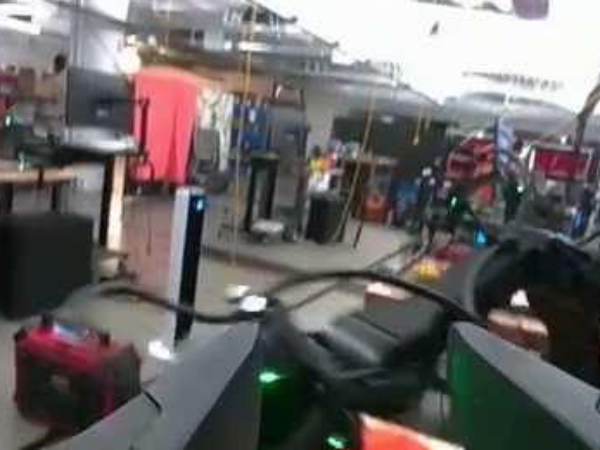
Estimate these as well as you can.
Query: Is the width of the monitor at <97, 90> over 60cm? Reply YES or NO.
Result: NO
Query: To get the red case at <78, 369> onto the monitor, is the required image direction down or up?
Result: up
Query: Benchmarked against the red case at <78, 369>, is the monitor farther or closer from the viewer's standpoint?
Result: farther
